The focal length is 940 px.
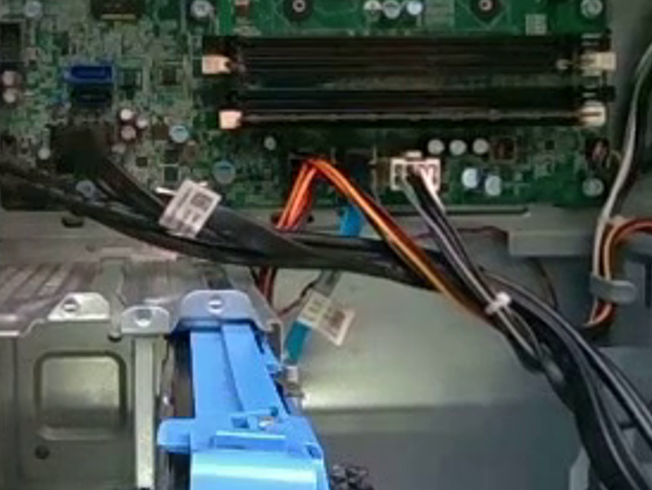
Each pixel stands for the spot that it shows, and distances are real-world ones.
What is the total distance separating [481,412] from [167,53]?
20.0 centimetres

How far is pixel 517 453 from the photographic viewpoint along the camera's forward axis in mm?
423

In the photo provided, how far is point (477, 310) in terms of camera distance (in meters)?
0.339

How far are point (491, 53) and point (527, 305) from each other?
10.3 centimetres

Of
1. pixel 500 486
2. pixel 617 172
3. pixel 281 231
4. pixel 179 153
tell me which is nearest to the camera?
pixel 281 231

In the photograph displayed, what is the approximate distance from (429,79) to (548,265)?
9.4 centimetres

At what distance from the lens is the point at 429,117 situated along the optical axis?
0.377 meters

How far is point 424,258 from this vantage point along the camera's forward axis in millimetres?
332

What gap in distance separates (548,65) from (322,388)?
0.525 feet

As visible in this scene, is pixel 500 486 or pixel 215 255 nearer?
pixel 215 255

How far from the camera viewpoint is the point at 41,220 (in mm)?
364

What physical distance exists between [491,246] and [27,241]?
0.189 m

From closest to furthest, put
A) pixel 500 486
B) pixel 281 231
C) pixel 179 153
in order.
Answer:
1. pixel 281 231
2. pixel 179 153
3. pixel 500 486

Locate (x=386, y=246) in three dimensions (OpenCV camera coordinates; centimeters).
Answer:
(2.0, 0.0, 33.8)

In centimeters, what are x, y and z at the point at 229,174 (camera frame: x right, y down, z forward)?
(-3.8, -2.8, 36.8)

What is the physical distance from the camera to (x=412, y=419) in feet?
1.355

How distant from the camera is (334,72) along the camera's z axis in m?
0.368

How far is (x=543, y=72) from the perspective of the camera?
0.384m

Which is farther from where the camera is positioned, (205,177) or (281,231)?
(205,177)

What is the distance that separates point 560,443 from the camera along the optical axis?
0.426 meters

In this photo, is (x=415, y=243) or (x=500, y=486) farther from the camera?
(x=500, y=486)

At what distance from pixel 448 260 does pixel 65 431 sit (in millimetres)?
171

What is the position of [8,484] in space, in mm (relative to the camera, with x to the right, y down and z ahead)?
(-129, 98, 379)
